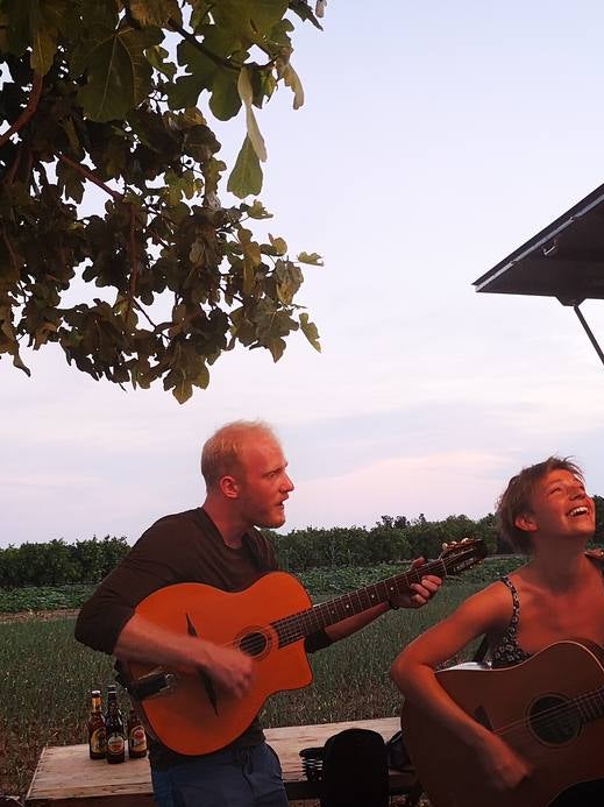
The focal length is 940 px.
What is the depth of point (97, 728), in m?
4.988
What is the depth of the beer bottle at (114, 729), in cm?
487.5
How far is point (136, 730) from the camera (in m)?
4.973
